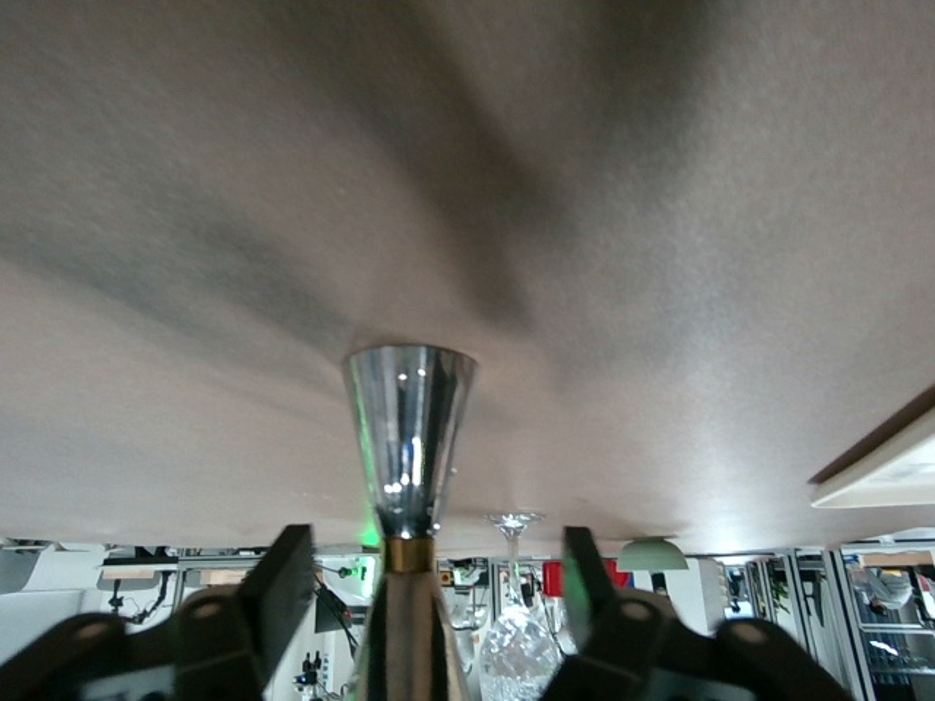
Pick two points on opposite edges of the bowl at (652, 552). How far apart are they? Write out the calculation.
True size ≈ 12.1 cm
Opposite edges: (618, 556), (684, 556)
Size in pixels = 684 - 618 = 66 px
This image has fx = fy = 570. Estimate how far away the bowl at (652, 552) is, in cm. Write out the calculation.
Depth = focal length * true size / size in pixels = 570 * 12.1 / 66 = 104.5 cm
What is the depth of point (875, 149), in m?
0.08
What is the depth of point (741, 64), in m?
0.07
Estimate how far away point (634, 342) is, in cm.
14.7
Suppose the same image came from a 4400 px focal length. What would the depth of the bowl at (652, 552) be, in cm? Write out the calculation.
Depth = focal length * true size / size in pixels = 4400 * 12.1 / 66 = 806.7 cm
